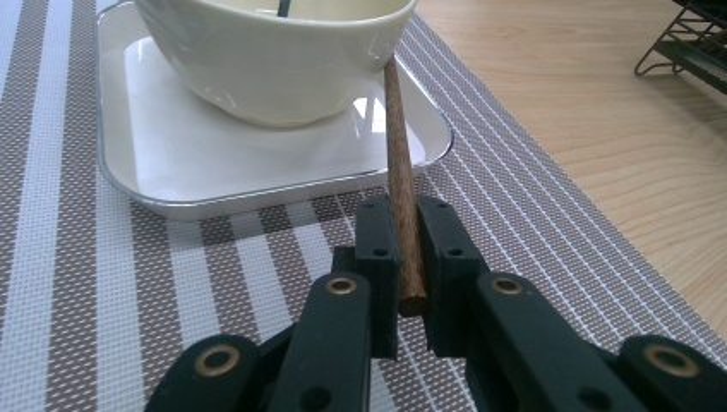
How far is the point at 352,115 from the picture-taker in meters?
0.203

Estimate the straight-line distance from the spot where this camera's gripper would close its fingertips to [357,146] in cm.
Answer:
8.5

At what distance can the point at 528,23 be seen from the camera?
36.4cm

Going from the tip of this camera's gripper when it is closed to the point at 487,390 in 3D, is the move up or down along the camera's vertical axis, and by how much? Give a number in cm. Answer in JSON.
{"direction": "down", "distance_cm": 2.5}

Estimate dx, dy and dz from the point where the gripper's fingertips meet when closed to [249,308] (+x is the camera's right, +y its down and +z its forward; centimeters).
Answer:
(-4.9, 2.7, 1.3)

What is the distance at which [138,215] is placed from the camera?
0.457 ft

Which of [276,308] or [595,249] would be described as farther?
[595,249]

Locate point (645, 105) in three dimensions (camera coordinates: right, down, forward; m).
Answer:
(0.230, -0.082, 0.302)

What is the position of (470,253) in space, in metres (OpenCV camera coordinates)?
(0.022, 0.010, 0.078)

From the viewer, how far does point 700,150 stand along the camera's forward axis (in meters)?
0.274

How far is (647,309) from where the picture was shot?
0.165 m

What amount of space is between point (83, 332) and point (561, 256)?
18.9 cm

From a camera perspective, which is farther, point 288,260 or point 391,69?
point 391,69

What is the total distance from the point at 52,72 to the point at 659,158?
362 millimetres

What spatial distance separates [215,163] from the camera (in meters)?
0.161

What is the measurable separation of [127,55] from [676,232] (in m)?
0.313

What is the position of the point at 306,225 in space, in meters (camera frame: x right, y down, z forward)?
(-0.024, 0.008, 0.154)

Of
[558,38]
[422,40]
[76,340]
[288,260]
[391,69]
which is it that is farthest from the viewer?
[558,38]

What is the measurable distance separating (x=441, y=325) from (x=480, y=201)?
0.118m

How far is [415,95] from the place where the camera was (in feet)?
0.673

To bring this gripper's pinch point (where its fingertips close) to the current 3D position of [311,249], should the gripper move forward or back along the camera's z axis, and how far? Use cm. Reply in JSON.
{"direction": "forward", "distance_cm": 3.3}

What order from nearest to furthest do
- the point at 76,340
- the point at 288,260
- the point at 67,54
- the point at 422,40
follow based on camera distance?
the point at 76,340, the point at 288,260, the point at 67,54, the point at 422,40

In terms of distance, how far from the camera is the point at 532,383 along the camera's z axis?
0.050 metres

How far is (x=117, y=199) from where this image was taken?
0.464ft

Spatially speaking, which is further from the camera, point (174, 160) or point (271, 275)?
point (174, 160)

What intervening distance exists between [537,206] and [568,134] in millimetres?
85

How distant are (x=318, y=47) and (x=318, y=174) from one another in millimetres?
59
